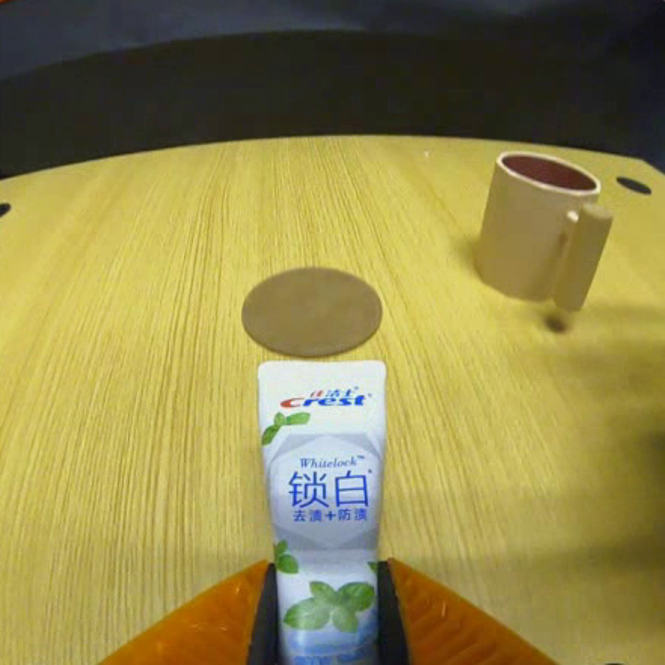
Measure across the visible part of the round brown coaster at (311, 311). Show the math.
Physical size: about 8.4 cm
Opposite edges: (242, 312), (382, 312)
Size in the image = 382 - 242 = 140 px
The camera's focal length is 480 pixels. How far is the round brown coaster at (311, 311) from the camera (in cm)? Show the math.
Distance from the camera = focal length * physical size / size in the image = 480 * 8.4 / 140 = 28.8 cm
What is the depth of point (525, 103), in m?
0.51
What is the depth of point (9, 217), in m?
0.39
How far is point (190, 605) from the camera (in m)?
0.11
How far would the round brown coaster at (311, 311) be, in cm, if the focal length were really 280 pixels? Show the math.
Distance from the camera = focal length * physical size / size in the image = 280 * 8.4 / 140 = 16.8 cm
